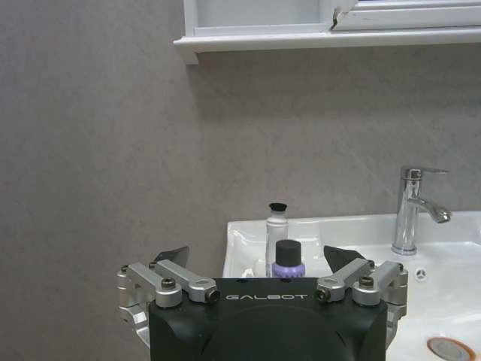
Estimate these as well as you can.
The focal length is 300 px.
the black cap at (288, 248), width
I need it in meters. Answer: It's about 0.03 m across.
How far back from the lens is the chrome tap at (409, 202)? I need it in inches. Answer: Approximately 24 in.
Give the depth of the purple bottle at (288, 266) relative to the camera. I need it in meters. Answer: About 0.38 m.
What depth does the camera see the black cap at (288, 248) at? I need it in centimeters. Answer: 38 cm, roughly.
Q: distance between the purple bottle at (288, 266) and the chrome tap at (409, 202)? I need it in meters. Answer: Somewhere around 0.38 m.
